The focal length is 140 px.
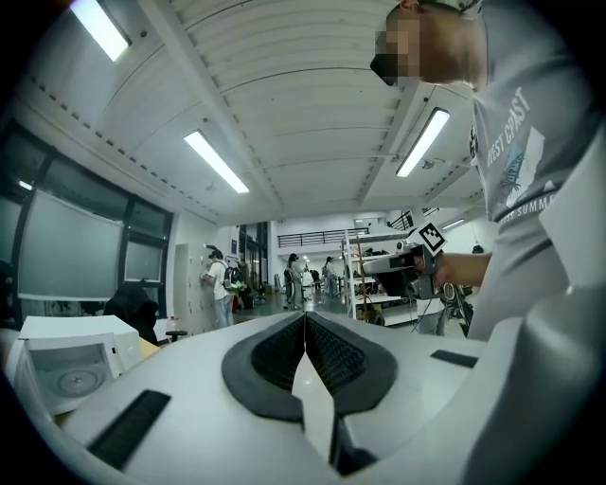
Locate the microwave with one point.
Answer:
(66, 365)

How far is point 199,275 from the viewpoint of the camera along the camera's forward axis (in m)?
2.474

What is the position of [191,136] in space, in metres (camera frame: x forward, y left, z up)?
(1.032, 1.127, 1.064)

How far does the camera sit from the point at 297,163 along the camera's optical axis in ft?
6.904

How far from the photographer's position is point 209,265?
9.179 feet

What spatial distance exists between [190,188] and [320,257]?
4440mm

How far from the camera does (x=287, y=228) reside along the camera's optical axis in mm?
5334

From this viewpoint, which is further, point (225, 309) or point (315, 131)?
point (225, 309)

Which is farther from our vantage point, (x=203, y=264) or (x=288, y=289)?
(x=288, y=289)

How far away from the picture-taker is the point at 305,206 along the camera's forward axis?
3.524 metres

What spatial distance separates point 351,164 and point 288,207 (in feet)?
6.134

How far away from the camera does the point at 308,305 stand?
4.257 metres

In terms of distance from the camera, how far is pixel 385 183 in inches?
108.16

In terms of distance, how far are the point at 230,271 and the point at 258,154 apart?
202.1 cm

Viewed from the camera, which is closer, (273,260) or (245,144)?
(245,144)

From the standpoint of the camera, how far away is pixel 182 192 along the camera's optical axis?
2.463 meters

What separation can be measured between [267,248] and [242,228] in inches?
44.86

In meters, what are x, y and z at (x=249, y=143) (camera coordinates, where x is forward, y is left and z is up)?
(1.673, 0.737, 1.352)
